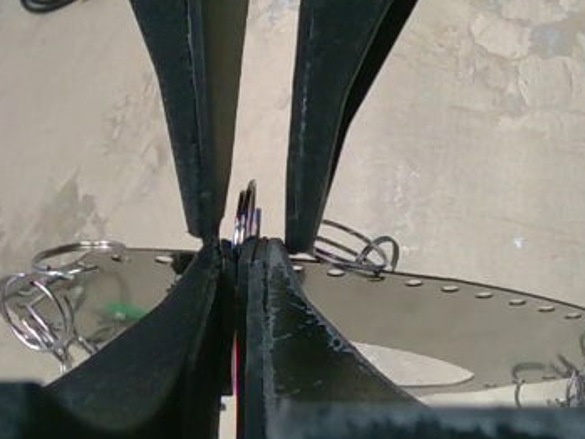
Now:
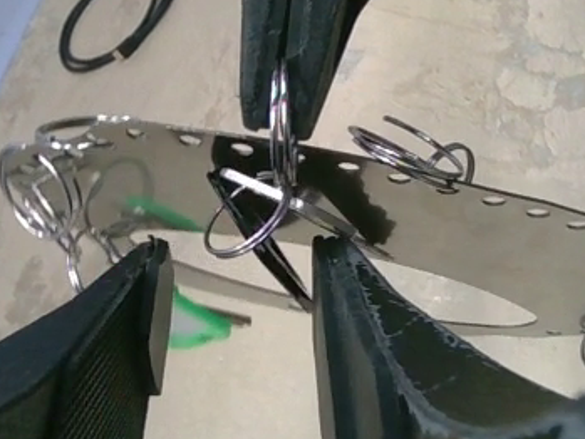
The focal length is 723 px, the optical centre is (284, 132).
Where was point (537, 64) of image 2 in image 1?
[512, 10]
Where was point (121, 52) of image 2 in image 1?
out of view
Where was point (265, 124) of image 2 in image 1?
moved
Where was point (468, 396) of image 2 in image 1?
on the gripper
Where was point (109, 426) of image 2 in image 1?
on the gripper
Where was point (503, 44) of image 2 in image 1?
out of view
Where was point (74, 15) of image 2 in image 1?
out of view
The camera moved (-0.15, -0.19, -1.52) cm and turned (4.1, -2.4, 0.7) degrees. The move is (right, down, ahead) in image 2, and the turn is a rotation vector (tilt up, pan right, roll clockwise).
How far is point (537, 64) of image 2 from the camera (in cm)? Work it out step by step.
In image 1: (512, 10)
Lens distortion: small
With the camera's turn undone = (512, 10) rotated by (-4.1, 2.4, -0.7) degrees = (542, 58)
Disparity in y = 58 - 64 = -6 px, too small to triangulate
Depth ≈ 44.5 cm
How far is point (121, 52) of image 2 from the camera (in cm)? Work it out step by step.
In image 1: out of view, so can't triangulate
Depth ≈ 69.6 cm
